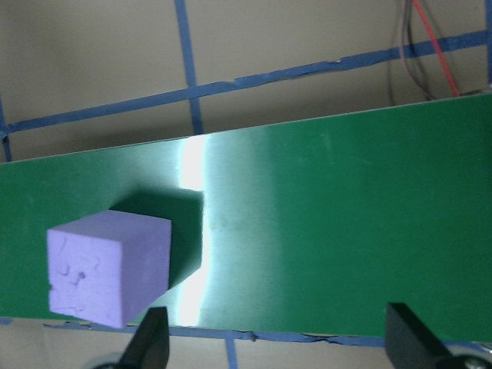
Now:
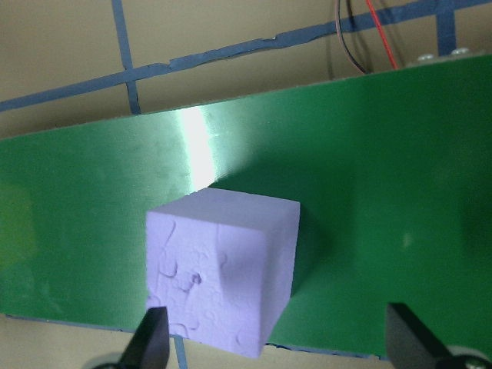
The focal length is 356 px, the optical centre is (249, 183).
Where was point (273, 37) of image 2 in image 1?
[337, 60]
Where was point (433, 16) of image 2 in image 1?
[485, 46]
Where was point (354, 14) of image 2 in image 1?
[414, 42]
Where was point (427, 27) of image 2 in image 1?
[479, 55]
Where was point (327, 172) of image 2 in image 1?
[410, 181]
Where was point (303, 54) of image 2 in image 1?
[365, 76]
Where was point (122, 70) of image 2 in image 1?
[186, 87]
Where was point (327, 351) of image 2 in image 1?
[379, 345]
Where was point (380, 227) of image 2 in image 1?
[456, 228]
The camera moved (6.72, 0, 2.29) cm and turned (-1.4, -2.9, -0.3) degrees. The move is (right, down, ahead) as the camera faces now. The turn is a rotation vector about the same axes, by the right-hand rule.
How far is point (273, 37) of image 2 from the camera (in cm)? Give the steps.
Same point in image 1: (337, 60)
Lens distortion: small
Without the rotation = (337, 60) rotated by (1.4, 2.9, 0.3) degrees = (358, 49)
Parallax in x = 358 - 273 = 85 px
Pixels from centre = 358 - 249 = 109 px
Depth = (focal length * move right - pixels from centre * move ahead) / parallax = (356 * 6.72 - 109 * 2.29) / 85 = (2392.32 - 249.61) / 85 = 2142.71 / 85 = 25.2 cm
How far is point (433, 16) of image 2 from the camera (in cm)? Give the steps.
Same point in image 1: (485, 46)
Lens distortion: small
Without the rotation = (485, 46) rotated by (1.4, 2.9, 0.3) degrees = (515, 32)
Parallax in x = 515 - 433 = 82 px
Pixels from centre = 515 - 249 = 266 px
Depth = (focal length * move right - pixels from centre * move ahead) / parallax = (356 * 6.72 - 266 * 2.29) / 82 = (2392.32 - 609.14) / 82 = 1783.18 / 82 = 21.7 cm
